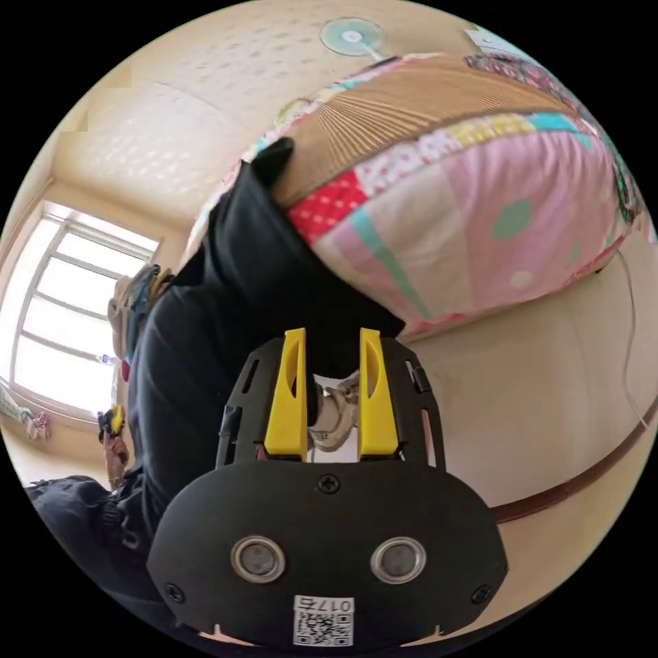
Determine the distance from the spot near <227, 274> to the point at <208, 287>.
0.055 metres

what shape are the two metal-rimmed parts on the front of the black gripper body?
they're both round.

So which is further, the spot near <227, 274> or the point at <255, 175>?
the spot near <227, 274>

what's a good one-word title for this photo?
bedroom

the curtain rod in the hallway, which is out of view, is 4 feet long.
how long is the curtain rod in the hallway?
the hallway curtain rod is 4 feet long.

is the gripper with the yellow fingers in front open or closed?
it's open, with a gap between its fingers.

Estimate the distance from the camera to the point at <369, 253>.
0.181 metres

